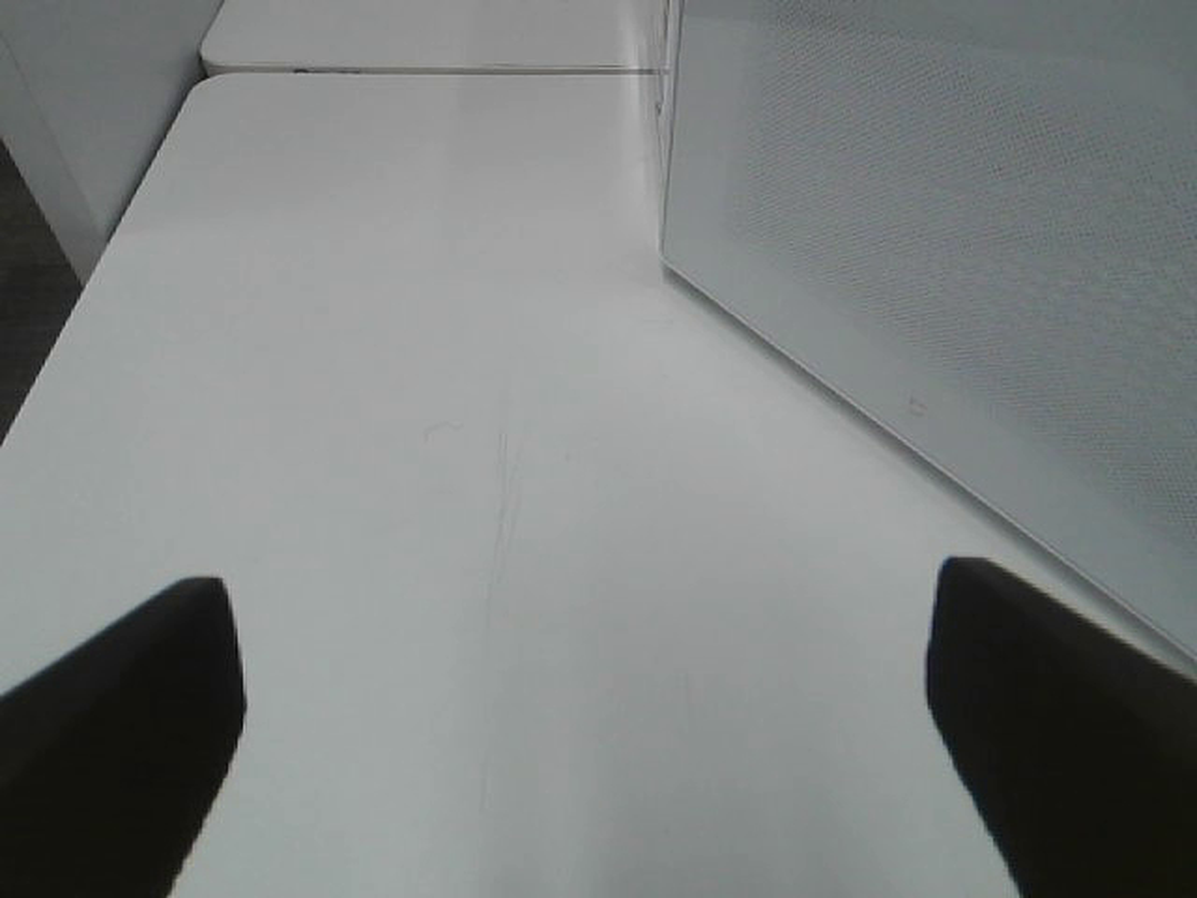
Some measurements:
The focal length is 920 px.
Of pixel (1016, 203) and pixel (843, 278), pixel (843, 278) is lower.
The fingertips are 24 centimetres off the work surface.
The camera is 35 centimetres above the work surface.
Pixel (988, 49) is 20 centimetres above the work surface.
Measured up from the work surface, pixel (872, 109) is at 16 centimetres.
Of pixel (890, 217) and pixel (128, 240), pixel (890, 217) is higher.
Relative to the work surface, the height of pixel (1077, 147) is 18 centimetres.
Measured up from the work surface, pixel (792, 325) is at 3 centimetres.
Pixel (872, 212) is 12 centimetres above the work surface.
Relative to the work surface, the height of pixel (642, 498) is 0 centimetres.
